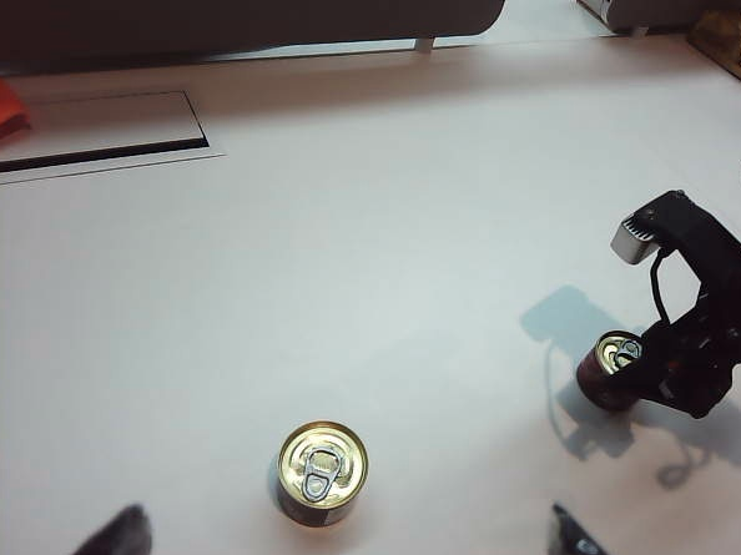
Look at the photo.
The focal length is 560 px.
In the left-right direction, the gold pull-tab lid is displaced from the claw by 3.8 centimeters left.
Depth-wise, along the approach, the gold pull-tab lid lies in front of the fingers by 18.2 centimeters.
